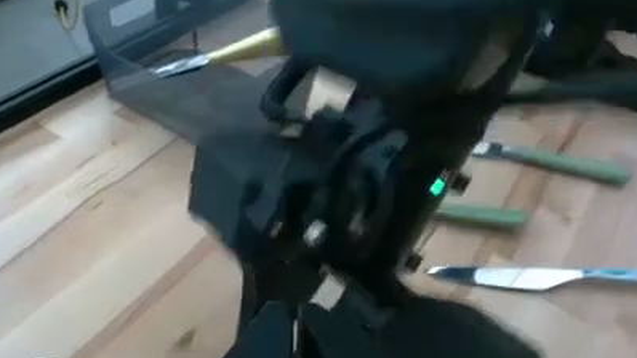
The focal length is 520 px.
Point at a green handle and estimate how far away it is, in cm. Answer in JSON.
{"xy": [492, 218], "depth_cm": 39.9}
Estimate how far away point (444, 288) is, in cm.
36.0
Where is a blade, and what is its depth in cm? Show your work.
Pixel: (503, 277)
Edge pixels: (442, 278), (576, 278)
Span in the image = 576 - 442 = 134 px
Actual span: about 9.6 cm
Distance from the camera = focal length * actual span / span in the image = 520 * 9.6 / 134 = 37.3 cm
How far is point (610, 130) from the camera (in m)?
0.494
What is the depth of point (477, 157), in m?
0.461
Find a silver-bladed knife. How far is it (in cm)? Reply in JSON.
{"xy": [535, 278], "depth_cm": 36.5}
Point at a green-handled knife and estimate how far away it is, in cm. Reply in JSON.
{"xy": [596, 170], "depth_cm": 44.2}
